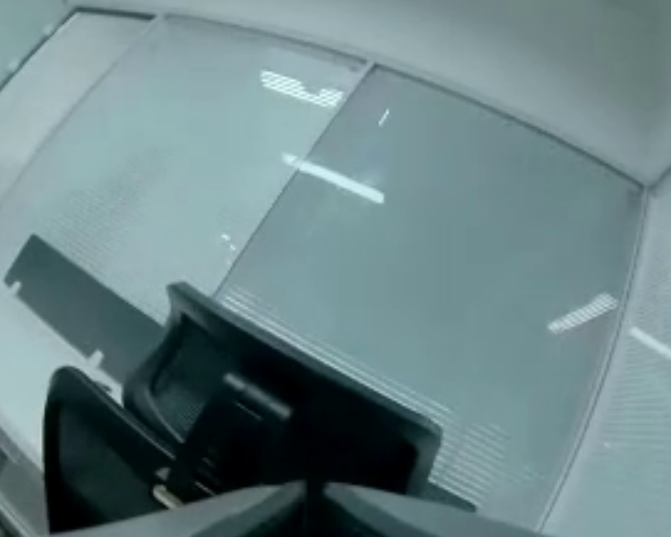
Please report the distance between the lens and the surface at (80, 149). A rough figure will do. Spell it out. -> One hundred fifty-four centimetres.
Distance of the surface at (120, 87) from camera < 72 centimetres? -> No.
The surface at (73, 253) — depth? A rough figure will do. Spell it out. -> One hundred thirty-three centimetres.
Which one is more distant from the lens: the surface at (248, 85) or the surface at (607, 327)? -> The surface at (248, 85).
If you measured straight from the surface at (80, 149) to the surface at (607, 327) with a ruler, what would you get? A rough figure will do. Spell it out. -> Two hundred thirty-one centimetres.
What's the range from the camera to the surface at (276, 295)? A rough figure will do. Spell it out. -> One hundred twenty-two centimetres.
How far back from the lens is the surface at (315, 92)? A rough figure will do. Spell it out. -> One hundred fifty-four centimetres.
